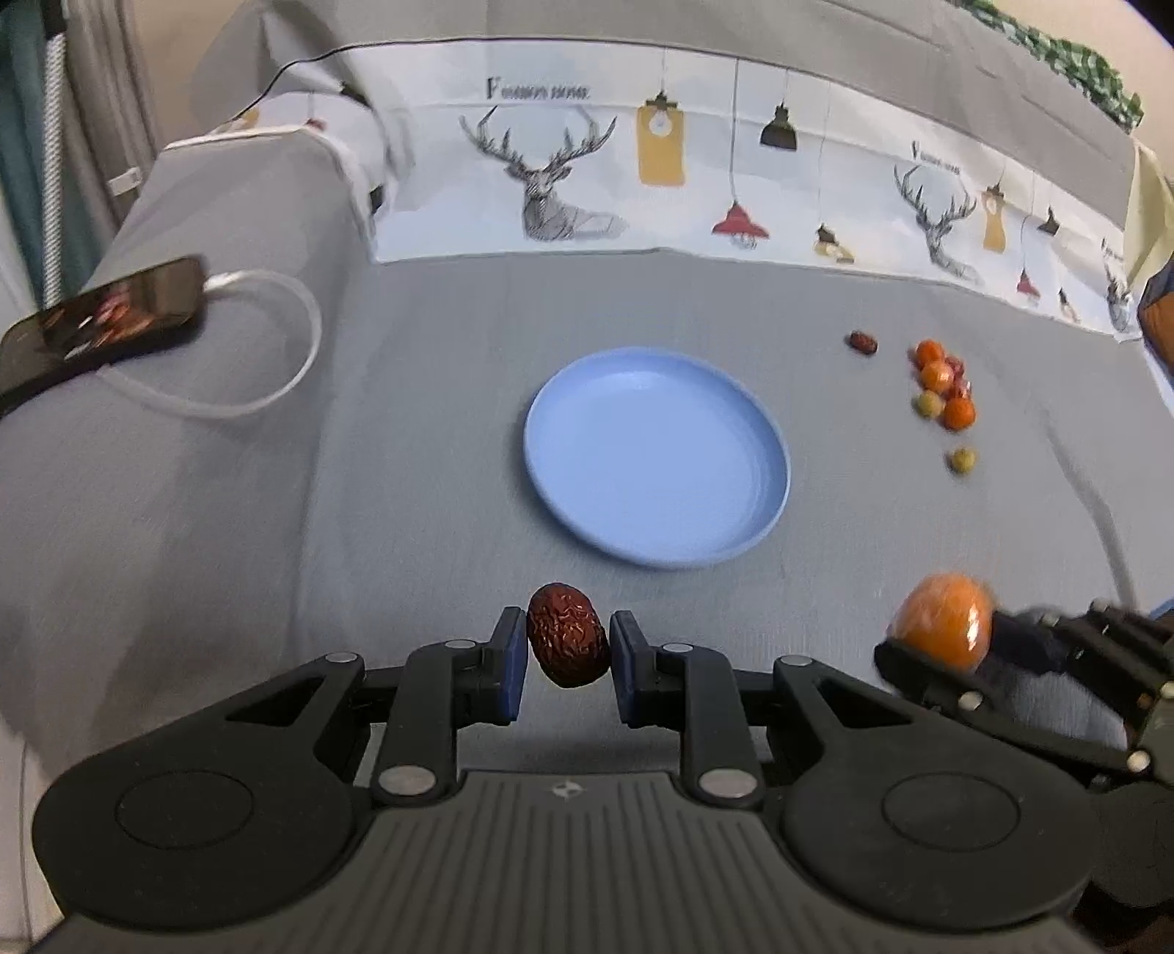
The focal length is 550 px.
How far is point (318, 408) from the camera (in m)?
0.373
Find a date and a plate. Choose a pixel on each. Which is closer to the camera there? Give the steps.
Date: at (567, 635), depth ≈ 13.6 cm
Plate: at (657, 456), depth ≈ 40.7 cm
Depths: 13.6 < 40.7
Closer to the camera: date
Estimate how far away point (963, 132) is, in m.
0.546
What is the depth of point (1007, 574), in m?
0.369
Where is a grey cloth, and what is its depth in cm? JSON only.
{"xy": [412, 456], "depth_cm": 39.4}
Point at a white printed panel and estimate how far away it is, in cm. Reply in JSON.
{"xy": [661, 184], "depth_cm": 60.0}
